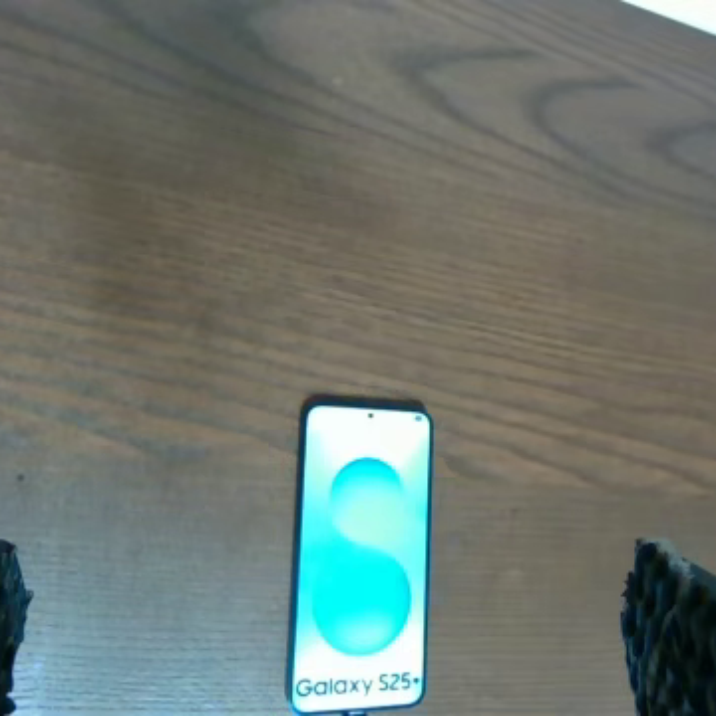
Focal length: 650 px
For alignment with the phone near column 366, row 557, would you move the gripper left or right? Right
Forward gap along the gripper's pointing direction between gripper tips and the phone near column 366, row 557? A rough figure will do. 19 centimeters
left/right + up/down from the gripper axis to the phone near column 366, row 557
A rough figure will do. Right: 2 centimeters and down: 17 centimeters
